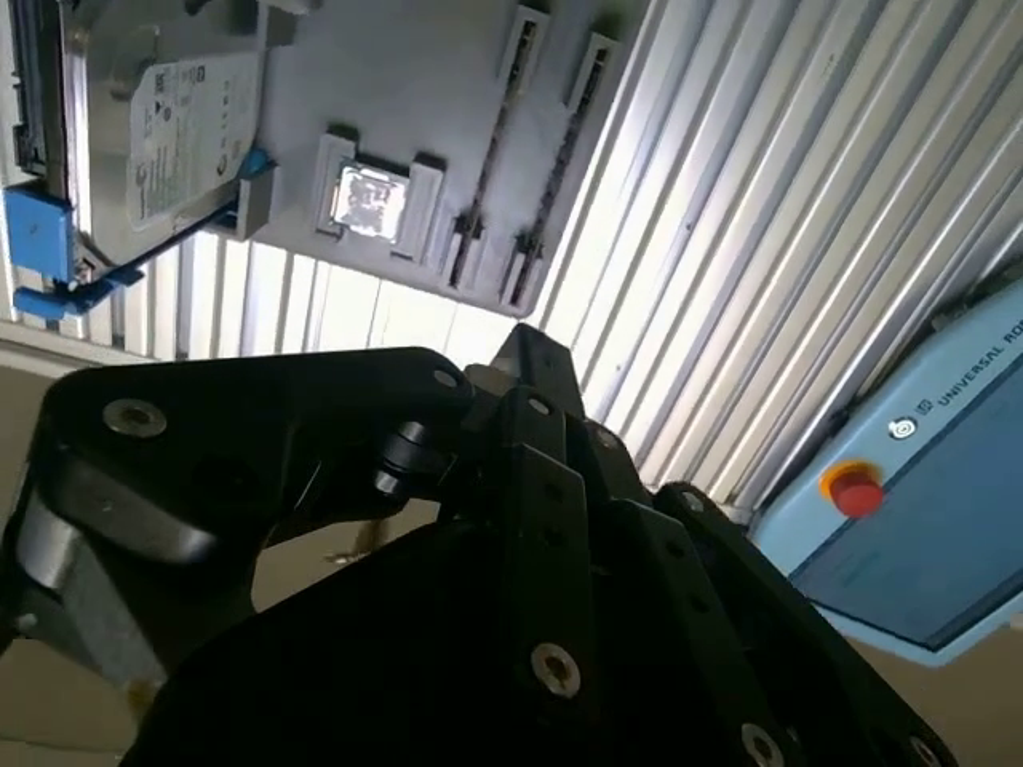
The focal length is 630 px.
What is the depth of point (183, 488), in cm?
6.7
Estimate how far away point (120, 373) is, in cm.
7.8
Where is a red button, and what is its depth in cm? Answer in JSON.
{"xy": [857, 496], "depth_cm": 39.8}
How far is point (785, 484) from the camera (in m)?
0.459
